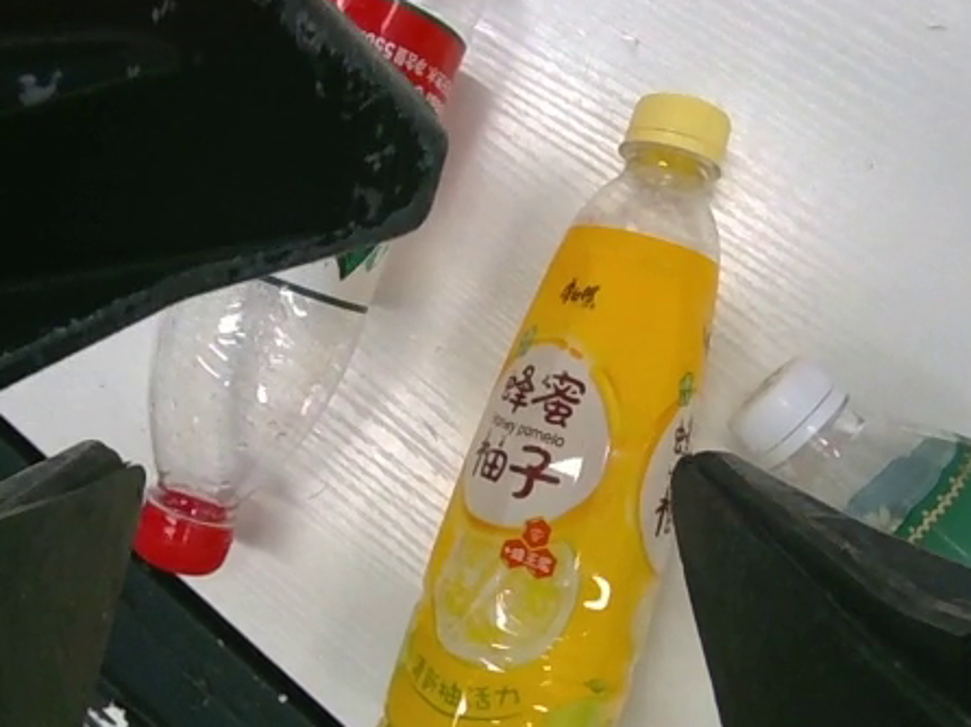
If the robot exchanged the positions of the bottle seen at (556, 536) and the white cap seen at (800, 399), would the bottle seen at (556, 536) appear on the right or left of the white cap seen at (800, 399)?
right
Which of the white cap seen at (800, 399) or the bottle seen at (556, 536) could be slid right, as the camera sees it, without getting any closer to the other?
the white cap
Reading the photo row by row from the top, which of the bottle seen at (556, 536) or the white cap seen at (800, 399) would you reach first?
the white cap
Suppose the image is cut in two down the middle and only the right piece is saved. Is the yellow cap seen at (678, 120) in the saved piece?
yes
